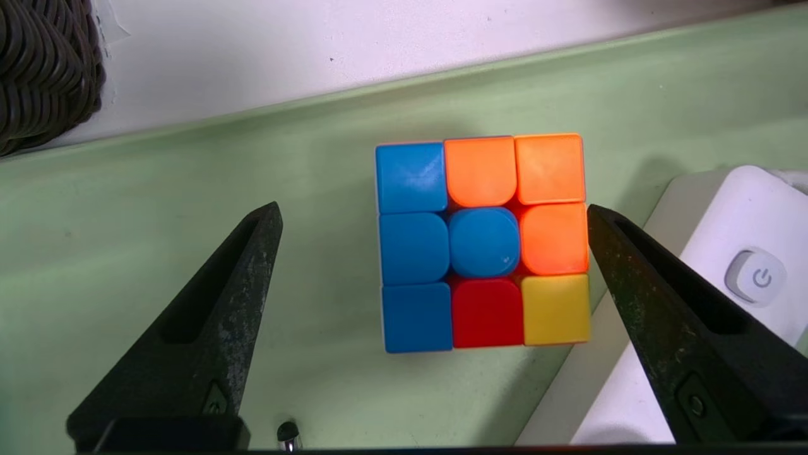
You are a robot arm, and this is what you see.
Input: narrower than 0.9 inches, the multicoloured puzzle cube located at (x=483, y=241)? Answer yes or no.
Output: no
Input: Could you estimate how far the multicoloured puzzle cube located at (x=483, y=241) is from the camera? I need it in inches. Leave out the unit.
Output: 4.2
